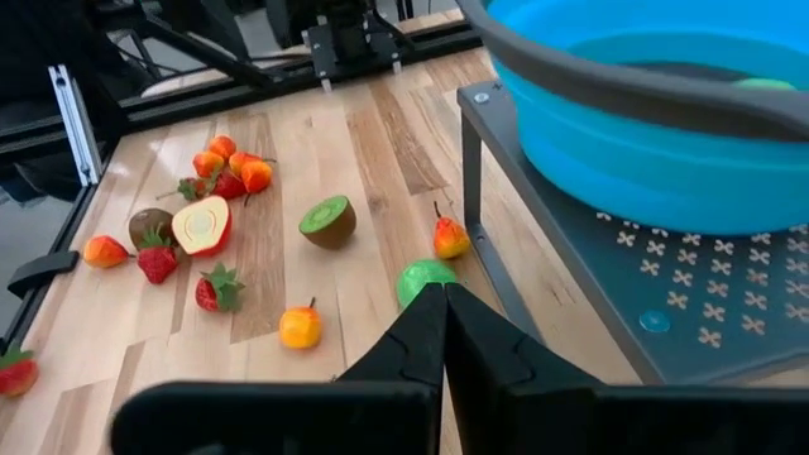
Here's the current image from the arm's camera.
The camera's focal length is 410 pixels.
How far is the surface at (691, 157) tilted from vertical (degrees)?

20

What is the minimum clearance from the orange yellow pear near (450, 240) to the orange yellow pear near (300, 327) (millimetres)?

106

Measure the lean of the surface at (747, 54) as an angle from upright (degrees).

1

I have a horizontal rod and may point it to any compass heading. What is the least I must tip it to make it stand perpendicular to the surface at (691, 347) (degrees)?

89

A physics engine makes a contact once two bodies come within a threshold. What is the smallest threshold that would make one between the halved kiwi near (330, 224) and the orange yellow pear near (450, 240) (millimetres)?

70

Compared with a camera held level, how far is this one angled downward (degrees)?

45

